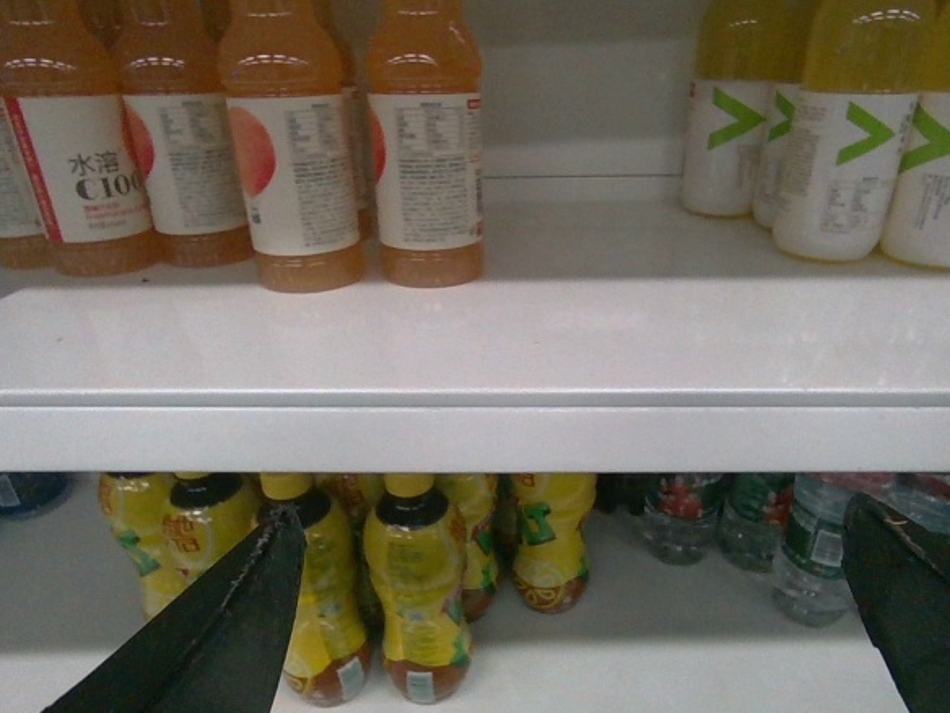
What's the distance to the yellow-wrapped drinks from the camera position? Answer in cm. 40.6 centimeters or so.
you need to point at the yellow-wrapped drinks - up or down in your camera picture? The answer is down.
Which way is the yellow-wrapped drinks, left or right of the gripper jaws? Easy: left.
